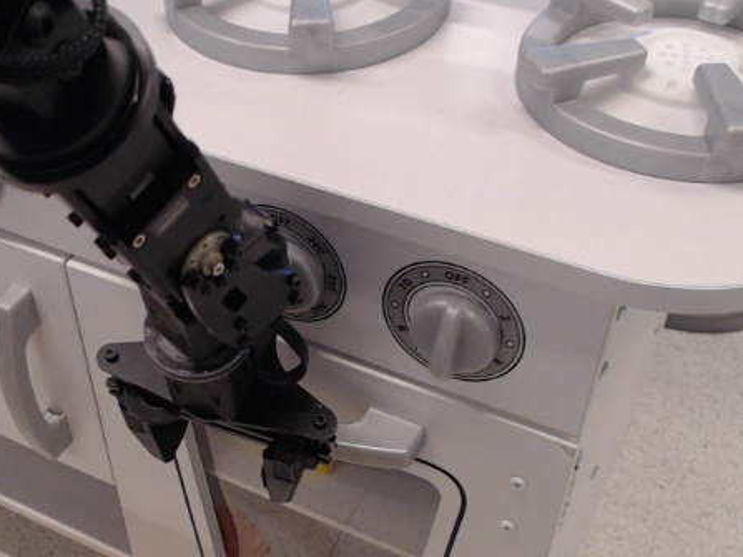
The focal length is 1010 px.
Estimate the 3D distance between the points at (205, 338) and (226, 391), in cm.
3.9
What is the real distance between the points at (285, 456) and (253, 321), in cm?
8.1
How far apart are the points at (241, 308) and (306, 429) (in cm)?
8.0
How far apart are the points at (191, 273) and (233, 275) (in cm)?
1.9
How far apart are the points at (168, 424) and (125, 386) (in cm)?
3.4
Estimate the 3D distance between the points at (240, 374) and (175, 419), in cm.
8.1
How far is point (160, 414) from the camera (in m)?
0.428
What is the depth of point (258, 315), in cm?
34.1
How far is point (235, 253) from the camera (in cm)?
30.4
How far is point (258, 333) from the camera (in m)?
0.350
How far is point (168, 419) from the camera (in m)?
0.447
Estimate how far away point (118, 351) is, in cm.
41.7
